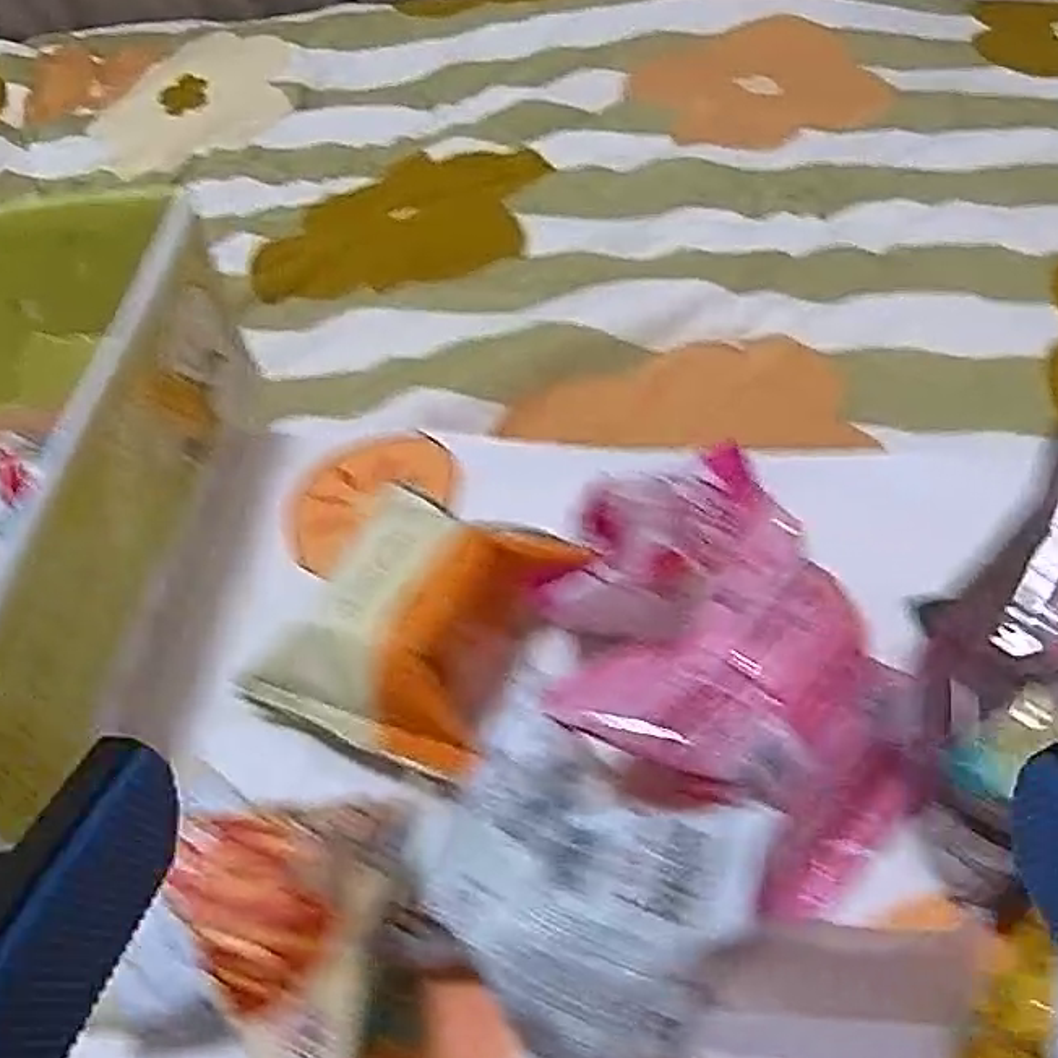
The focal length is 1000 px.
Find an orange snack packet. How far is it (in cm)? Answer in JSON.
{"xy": [406, 648], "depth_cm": 33.3}
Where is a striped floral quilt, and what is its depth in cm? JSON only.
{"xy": [875, 215], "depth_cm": 84.6}
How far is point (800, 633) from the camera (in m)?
0.316
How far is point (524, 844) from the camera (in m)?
0.278
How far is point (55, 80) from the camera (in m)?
1.210
